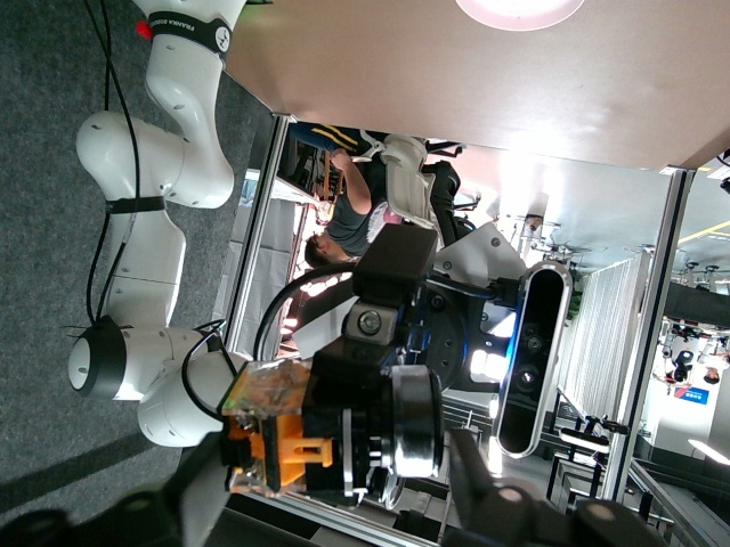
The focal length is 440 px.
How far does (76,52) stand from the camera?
2.686 ft

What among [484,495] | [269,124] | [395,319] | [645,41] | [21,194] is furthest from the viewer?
[269,124]

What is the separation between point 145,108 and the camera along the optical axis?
0.997 metres

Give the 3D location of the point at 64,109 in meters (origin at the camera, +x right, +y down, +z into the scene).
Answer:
(-0.570, -0.316, 0.821)

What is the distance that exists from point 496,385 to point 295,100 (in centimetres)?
122.5

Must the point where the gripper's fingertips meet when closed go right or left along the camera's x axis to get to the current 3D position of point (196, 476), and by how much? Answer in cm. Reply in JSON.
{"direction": "left", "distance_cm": 3.9}

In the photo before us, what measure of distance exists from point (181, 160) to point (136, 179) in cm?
10.6

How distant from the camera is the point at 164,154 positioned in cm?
65.8

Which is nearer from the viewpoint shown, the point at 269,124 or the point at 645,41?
the point at 645,41

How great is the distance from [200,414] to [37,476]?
709 mm

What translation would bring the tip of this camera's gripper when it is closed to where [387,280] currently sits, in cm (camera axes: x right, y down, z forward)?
(1.8, -6.1, 2.6)

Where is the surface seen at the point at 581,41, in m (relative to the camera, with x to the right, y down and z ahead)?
(0.356, -0.398, 0.735)

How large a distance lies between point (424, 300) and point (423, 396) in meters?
0.098

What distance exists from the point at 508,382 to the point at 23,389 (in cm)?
99.4

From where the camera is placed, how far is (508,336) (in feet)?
0.827

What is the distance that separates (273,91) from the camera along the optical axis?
4.131ft

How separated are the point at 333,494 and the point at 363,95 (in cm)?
114.5

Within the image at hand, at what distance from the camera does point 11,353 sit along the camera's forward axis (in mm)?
823

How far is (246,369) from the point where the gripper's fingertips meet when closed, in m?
0.046

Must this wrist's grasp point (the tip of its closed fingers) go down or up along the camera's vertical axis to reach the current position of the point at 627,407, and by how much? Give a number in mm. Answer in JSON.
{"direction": "down", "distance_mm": 267}

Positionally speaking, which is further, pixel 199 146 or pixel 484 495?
pixel 199 146

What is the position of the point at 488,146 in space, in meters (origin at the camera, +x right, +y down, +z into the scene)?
(0.357, -0.394, 1.312)

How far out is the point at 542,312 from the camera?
226 mm

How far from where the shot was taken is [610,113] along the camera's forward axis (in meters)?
0.953

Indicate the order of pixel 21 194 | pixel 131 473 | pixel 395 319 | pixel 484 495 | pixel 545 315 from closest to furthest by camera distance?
pixel 484 495
pixel 395 319
pixel 545 315
pixel 21 194
pixel 131 473

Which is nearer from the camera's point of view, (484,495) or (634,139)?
(484,495)

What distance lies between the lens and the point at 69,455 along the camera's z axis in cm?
100.5
